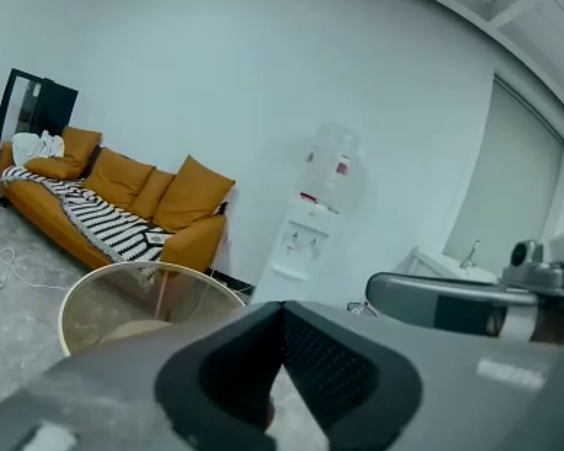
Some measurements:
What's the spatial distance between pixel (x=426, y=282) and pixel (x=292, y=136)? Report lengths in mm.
1298

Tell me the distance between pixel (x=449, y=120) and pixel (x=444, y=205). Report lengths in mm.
598

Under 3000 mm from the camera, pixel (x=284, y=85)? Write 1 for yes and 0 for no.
1

